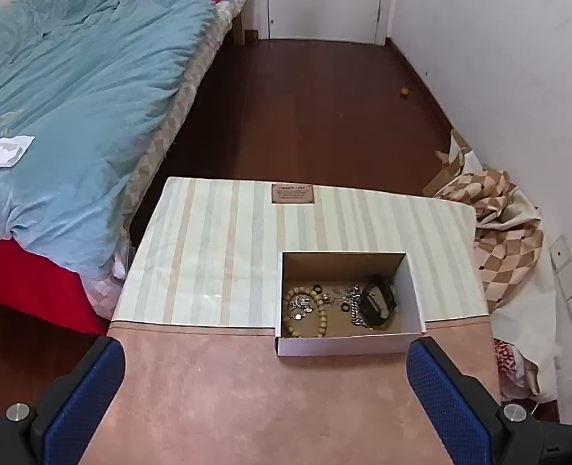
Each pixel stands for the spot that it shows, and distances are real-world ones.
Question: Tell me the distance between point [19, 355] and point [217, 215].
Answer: My estimate is 83.8 centimeters.

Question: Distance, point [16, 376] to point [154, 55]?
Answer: Close to 101.4 centimeters.

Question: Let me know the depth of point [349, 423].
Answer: Looks like 37.4 centimeters.

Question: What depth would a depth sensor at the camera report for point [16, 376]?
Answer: Roughly 73.8 centimeters from the viewpoint.

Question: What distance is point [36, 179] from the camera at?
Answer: I'd say 42.7 centimeters.

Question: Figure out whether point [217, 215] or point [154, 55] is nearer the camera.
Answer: Closer: point [217, 215]

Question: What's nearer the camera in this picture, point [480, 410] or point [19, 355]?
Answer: point [480, 410]

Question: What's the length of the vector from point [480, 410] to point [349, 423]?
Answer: 36.0 centimeters

